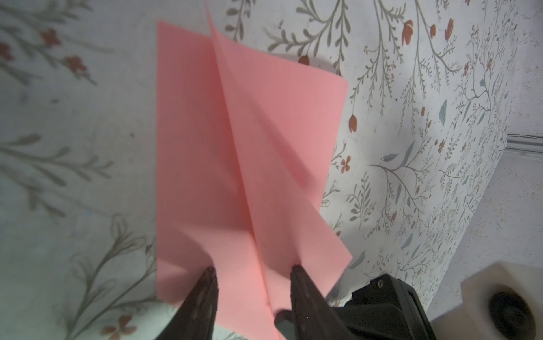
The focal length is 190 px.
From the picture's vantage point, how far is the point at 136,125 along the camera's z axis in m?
0.064

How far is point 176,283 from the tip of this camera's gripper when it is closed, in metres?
0.036

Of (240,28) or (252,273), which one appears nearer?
(240,28)

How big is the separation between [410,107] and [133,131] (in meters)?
0.207

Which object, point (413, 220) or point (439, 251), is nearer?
point (413, 220)

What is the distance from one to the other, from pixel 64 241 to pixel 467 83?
0.374 metres

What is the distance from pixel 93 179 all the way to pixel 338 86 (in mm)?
121

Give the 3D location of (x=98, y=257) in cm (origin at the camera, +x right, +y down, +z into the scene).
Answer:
(-5.6, 3.0, 6.8)

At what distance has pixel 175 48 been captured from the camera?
64 mm

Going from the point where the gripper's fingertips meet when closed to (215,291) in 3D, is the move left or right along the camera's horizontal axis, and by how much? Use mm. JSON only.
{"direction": "left", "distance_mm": 18}

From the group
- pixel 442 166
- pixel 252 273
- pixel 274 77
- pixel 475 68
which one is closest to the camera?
pixel 274 77

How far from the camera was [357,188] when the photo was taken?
153mm

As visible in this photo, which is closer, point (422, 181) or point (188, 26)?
point (188, 26)

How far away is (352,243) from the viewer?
173mm

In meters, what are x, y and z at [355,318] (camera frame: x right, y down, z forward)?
(0.064, 0.089, 0.121)

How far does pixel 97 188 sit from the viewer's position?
2.47 inches

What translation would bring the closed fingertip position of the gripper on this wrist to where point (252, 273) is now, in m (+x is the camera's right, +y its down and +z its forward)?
(-0.001, 0.005, 0.014)

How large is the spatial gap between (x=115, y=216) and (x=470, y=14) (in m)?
0.315

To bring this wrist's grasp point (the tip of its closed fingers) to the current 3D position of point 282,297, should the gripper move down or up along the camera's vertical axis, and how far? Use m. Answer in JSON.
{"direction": "down", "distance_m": 0.024}

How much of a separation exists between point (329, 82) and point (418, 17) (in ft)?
0.331

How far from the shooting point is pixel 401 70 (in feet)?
0.465

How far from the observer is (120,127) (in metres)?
0.062

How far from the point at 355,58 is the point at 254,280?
13.6 centimetres

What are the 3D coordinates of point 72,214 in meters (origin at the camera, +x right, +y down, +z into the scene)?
(-0.059, 0.014, 0.061)

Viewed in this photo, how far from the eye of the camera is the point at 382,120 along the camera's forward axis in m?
0.145

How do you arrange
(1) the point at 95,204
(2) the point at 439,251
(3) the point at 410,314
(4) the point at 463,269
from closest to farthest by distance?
(1) the point at 95,204 → (3) the point at 410,314 → (2) the point at 439,251 → (4) the point at 463,269

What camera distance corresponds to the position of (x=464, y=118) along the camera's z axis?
254mm
